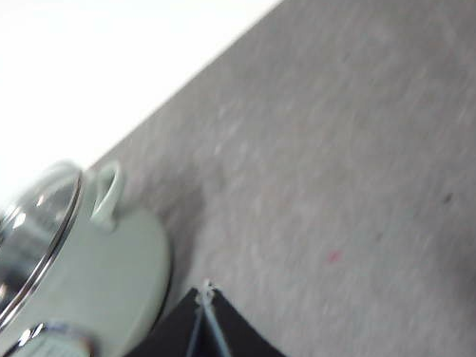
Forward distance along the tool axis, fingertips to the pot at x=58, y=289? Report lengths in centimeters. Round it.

20 centimeters along the approach axis.

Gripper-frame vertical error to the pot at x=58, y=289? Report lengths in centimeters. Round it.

The up/down offset of the pot at x=58, y=289 from the tool axis, in the tool frame, is 12 centimeters down.

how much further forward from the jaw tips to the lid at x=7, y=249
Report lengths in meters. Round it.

0.33 meters more.

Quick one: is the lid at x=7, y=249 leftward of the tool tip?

yes

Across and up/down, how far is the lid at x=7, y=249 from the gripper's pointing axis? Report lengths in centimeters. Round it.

It's 23 centimeters to the left and 14 centimeters down.

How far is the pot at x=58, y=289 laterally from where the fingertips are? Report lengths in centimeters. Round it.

About 12 centimeters to the left.

